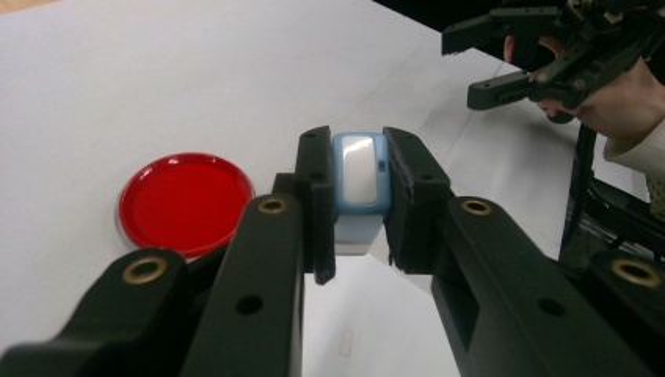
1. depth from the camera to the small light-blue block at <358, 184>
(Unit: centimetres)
10.0 centimetres.
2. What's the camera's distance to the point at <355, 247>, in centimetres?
Close to 12.2 centimetres.
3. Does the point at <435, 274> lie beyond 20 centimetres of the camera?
no
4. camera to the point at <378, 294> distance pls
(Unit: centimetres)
Maybe 20.7 centimetres.
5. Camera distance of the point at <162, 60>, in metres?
0.300 metres or so.
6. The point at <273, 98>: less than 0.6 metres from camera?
yes
